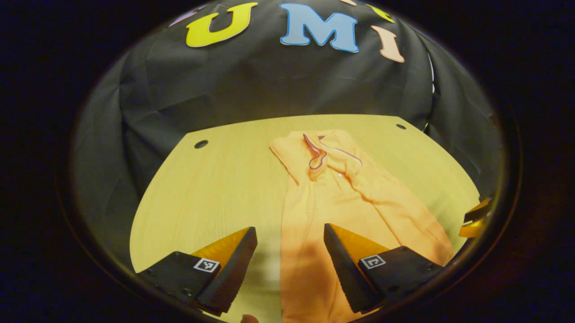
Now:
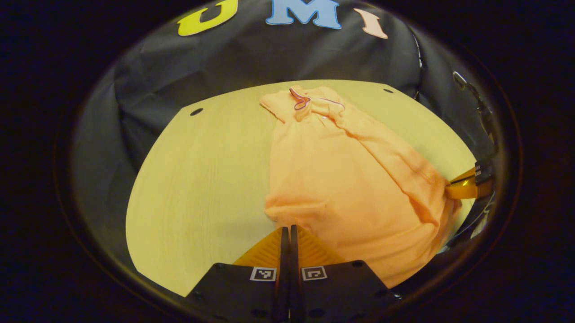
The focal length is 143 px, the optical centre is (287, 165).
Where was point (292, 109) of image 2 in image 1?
[306, 165]
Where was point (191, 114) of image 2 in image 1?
[196, 145]
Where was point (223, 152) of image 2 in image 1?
[229, 210]
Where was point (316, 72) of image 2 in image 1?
[330, 106]
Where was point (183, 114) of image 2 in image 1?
[187, 143]
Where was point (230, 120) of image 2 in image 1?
[237, 165]
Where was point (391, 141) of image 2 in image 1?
[404, 202]
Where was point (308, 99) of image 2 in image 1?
[324, 153]
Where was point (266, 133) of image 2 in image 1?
[277, 192]
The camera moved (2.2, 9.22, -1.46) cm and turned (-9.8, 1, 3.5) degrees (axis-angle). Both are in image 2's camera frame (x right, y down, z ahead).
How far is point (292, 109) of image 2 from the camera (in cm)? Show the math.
Same point in image 1: (306, 165)
Lens distortion: too large to triangulate
Estimated depth ~ 33.3 cm
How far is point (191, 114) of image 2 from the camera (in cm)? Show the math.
Same point in image 1: (196, 145)
Lens distortion: too large to triangulate
Estimated depth ~ 45.7 cm
